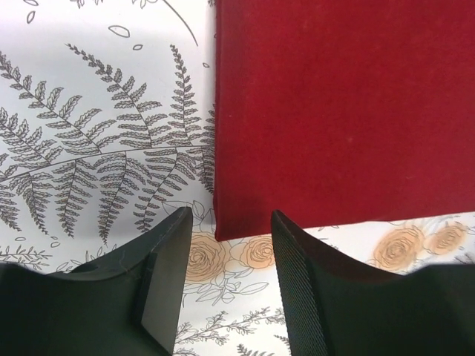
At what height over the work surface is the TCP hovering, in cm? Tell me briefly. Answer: The fingertips are 2.0 centimetres off the work surface.
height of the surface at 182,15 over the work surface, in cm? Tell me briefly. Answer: Relative to the work surface, the height of the surface at 182,15 is 0.0 centimetres.
